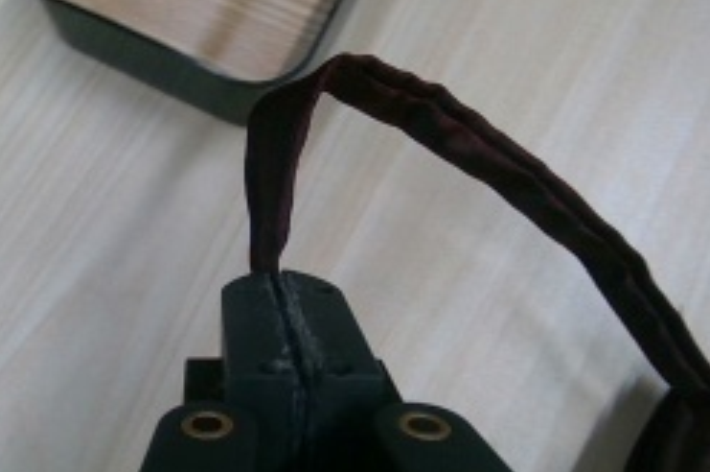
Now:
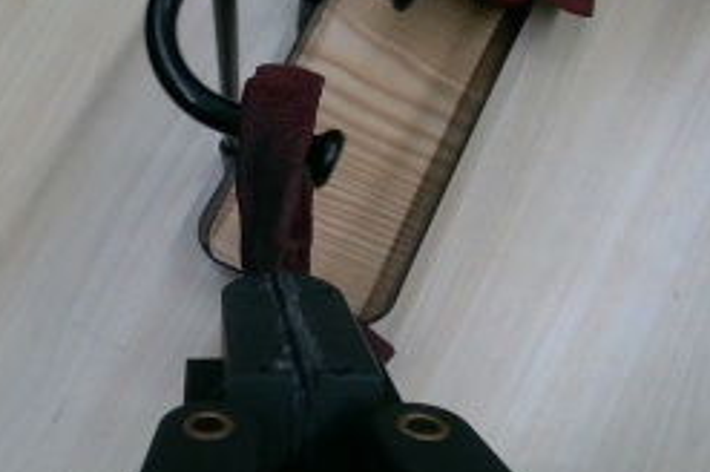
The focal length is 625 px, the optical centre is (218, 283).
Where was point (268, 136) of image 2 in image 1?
moved
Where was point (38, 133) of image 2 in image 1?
out of view
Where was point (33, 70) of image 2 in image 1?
out of view
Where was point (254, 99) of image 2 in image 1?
moved
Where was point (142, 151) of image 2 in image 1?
out of view
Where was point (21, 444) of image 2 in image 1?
out of view
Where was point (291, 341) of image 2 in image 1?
on the gripper
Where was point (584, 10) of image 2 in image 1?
out of view
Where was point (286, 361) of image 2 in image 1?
on the gripper
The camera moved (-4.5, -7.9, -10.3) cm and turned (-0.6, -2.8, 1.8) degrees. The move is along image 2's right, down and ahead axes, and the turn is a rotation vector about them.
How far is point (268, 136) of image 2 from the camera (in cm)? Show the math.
Match in image 1: it moved, so can't triangulate
Estimated depth ≈ 12.5 cm
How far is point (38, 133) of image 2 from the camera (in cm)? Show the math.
Match in image 1: out of view, so can't triangulate
Estimated depth ≈ 34.7 cm
